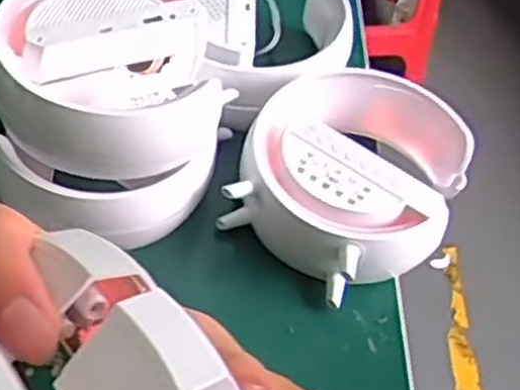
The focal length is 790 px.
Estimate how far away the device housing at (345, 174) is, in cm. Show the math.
Opposite edges: (418, 85), (291, 269)
Actual size ≈ 15.8 cm
Apparent size = sqrt((418 - 291)^2 + (269 - 85)^2) = 224 px
Distance from the camera = focal length * actual size / apparent size = 790 * 15.8 / 224 = 55.7 cm
